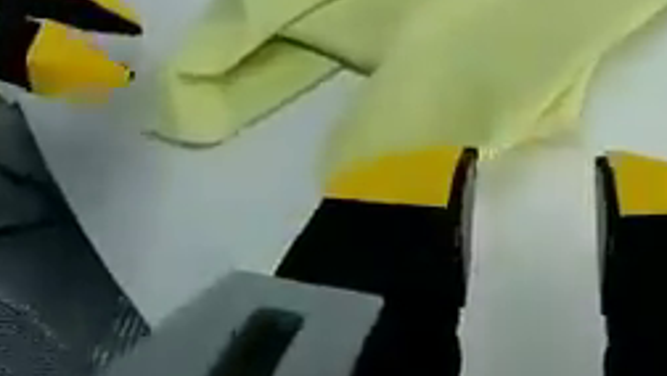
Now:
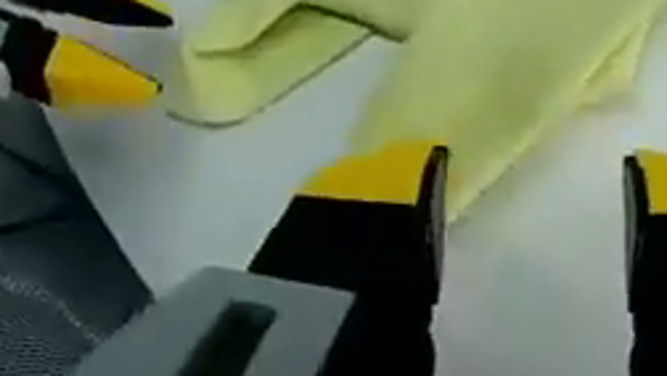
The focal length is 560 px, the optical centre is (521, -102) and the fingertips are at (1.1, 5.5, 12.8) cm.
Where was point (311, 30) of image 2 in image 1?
[285, 61]
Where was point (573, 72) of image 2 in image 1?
[525, 108]
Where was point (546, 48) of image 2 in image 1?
[502, 85]
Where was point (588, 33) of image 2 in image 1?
[541, 72]
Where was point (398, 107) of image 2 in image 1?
[362, 136]
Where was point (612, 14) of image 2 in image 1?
[563, 56]
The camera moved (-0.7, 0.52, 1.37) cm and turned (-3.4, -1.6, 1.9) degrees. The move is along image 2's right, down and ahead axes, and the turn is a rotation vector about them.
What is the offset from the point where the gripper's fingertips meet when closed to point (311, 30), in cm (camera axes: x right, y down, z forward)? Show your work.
Match in image 1: (285, 61)
Lens distortion: too large to triangulate
Estimated depth ≈ 20.1 cm
Right of the camera ≈ -8.1 cm
Down from the camera ≈ 5.1 cm
From the fingertips = (right, down, depth) - fingertips = (-8.1, 5.1, 20.1) - (1.1, 5.5, 12.8) = (-9.2, -0.4, 7.3) cm
Between the fingers? no
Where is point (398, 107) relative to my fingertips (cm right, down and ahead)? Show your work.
Match in image 1: (362, 136)
Lens distortion: too large to triangulate
Estimated depth ≈ 15.6 cm
Right of the camera ≈ -3.7 cm
Down from the camera ≈ 6.2 cm
From the fingertips = (right, down, depth) - fingertips = (-3.7, 6.2, 15.6) - (1.1, 5.5, 12.8) = (-4.8, 0.7, 2.8) cm
Between the fingers? no
